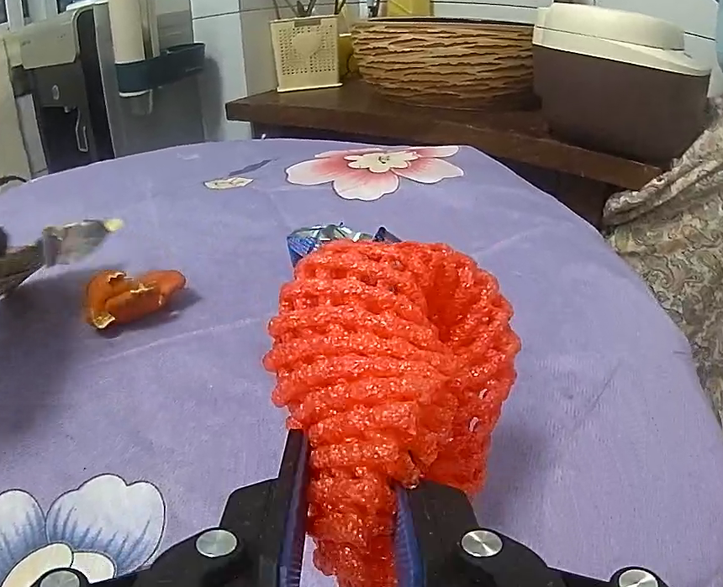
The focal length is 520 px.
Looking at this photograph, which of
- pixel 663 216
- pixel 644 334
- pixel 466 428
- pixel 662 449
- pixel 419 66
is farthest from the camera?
pixel 419 66

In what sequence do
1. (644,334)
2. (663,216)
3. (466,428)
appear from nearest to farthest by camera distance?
(466,428), (644,334), (663,216)

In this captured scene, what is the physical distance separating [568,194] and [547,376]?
50.6 cm

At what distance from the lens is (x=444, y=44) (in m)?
0.695

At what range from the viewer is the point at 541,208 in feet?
1.263

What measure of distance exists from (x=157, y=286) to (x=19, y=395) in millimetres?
108

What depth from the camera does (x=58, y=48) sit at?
2.695ft

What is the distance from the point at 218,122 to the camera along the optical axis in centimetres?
107.9

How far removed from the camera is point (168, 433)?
0.225 meters

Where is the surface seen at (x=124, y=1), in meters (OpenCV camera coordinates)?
(-0.426, -0.540, 0.763)

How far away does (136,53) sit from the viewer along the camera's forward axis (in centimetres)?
82.8

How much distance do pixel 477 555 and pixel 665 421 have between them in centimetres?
18.3

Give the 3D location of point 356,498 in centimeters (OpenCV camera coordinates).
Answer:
(-0.1, 3.9, 9.3)

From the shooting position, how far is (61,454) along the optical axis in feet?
0.692

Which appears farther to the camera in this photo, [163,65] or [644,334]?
[163,65]

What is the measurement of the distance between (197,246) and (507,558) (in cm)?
34.1

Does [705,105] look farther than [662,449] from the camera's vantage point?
Yes

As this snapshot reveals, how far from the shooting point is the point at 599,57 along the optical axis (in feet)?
1.707

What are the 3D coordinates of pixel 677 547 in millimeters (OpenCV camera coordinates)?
(125, 97, 157)

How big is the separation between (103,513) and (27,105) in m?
1.202

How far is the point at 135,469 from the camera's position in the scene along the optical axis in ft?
0.676

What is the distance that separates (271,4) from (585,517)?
42.50 inches

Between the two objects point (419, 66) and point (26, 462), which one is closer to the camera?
point (26, 462)
